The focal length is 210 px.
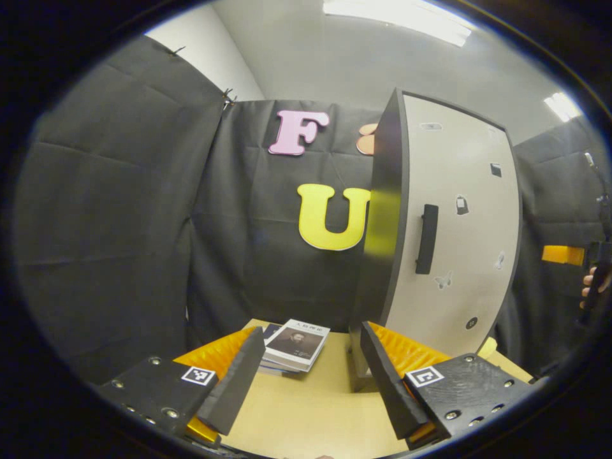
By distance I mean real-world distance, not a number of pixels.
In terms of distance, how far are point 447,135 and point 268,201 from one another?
75.4 cm

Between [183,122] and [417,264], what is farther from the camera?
[183,122]

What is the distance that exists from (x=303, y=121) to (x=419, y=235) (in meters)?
0.96

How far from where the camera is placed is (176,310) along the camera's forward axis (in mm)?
703

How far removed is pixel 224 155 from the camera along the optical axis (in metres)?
0.91

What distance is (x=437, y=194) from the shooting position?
34.8 cm

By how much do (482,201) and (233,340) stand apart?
1.762 ft

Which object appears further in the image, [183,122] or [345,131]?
[345,131]

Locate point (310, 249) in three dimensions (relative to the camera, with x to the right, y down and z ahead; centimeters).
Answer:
(2.0, 9.6, 85.6)

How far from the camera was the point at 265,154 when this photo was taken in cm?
94.1

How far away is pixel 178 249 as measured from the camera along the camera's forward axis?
76.1 centimetres

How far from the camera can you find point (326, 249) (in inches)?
33.33

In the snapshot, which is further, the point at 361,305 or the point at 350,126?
the point at 350,126

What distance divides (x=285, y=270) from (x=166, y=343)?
696 mm

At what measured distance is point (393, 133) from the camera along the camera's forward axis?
43.5 centimetres

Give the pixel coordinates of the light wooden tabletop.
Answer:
(314,414)

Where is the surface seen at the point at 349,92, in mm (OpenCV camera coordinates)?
(532, -2010, 2023)

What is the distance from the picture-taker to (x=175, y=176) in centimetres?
73.1
